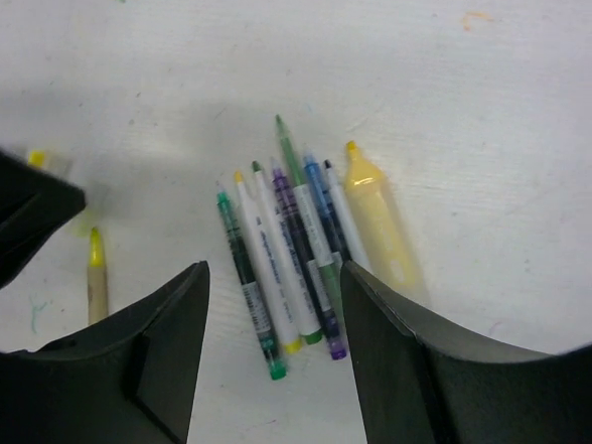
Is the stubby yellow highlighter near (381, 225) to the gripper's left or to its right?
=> Right
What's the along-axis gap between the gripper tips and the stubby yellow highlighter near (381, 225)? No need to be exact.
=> 5 centimeters
